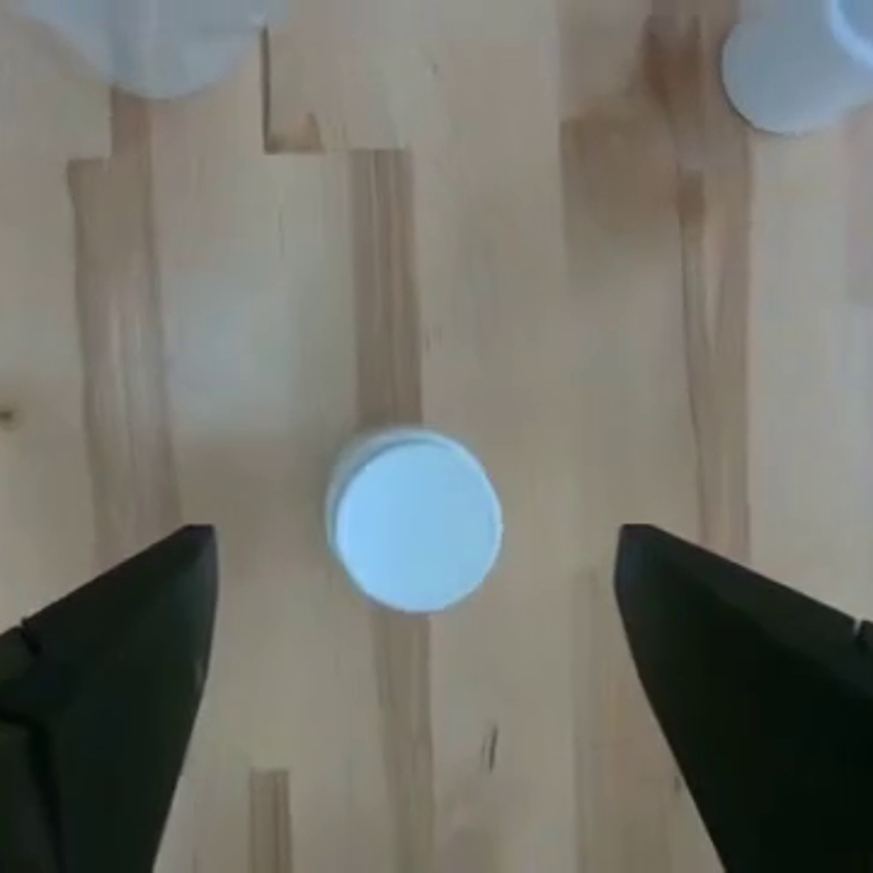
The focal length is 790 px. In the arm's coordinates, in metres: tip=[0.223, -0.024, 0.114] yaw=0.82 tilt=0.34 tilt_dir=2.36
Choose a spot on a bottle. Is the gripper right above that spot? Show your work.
Bottle: pixel (820, 56)
Spot straight below the gripper: (410, 522)
Offset right in the picture ≈ 0.106 m
Offset up in the picture ≈ 0.114 m
Picture right, in the arm's axes = (cos(yaw), sin(yaw)) = (cos(0.82), sin(0.82)) = (0.682, 0.731)
Picture up, in the arm's axes = (-sin(yaw), cos(yaw)) = (-0.731, 0.682)
Move = offset right · picture right + offset up · picture up = 0.106 · (0.682, 0.731) + 0.114 · (-0.731, 0.682) = (-0.011, 0.155) m
Target = tip + move = (0.223, -0.024) + (-0.011, 0.155) = (0.212, 0.131) m
Length of the move = √((-0.011)² + 0.155²) = 0.155 m
Lined up (within 0.02 m)? 0.155 ≥ 0.02, so no
